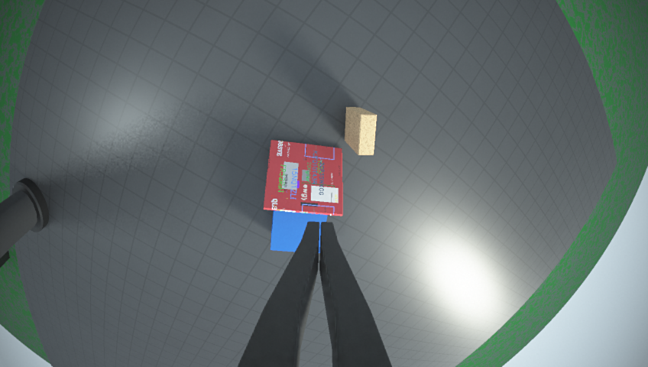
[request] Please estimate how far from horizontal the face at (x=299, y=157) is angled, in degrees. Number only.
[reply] 45
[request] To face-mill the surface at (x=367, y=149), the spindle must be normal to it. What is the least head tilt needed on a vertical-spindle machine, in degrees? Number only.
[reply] 0
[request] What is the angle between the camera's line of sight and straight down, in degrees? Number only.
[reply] 24
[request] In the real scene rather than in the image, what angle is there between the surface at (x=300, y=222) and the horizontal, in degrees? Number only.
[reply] 0
